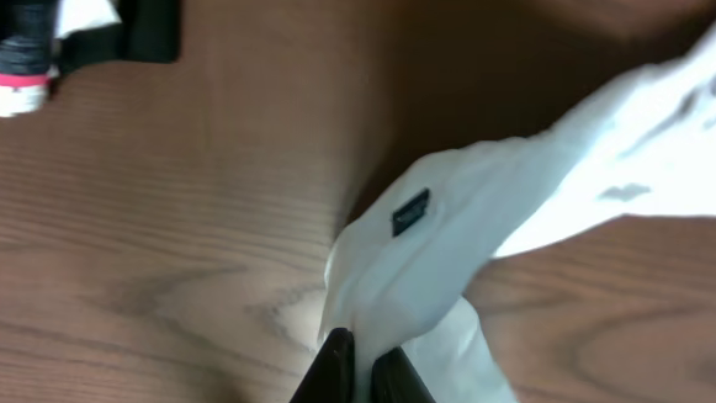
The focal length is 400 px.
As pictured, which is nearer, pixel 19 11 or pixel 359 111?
pixel 19 11

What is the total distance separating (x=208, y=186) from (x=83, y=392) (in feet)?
0.628

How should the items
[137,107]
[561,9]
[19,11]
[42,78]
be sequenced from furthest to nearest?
[137,107] → [561,9] → [42,78] → [19,11]

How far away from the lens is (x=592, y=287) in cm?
26.0

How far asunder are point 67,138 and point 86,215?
5.2 cm

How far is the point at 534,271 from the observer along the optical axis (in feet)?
0.854

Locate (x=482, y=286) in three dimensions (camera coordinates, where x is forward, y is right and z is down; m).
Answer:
(0.265, 0.083, 0.057)

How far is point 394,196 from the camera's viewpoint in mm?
251

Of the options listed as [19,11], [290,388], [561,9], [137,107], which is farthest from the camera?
[290,388]

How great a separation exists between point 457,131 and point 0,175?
307 mm

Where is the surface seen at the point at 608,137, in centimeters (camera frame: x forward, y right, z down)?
(23.3, 14.8, -3.8)

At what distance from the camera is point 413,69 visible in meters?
0.244

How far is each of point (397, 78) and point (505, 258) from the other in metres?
0.135

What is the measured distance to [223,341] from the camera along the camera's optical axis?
0.930ft

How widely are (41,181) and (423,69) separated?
0.265 m

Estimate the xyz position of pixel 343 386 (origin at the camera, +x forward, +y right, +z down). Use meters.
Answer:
(0.066, -0.002, 0.031)

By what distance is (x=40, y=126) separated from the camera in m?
0.265

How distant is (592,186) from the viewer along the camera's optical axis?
0.790 ft

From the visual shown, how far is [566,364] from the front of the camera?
27.0cm

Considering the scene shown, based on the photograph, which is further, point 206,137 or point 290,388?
point 290,388

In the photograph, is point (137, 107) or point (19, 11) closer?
point (19, 11)

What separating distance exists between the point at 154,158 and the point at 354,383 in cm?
23.7

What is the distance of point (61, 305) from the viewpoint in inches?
11.28
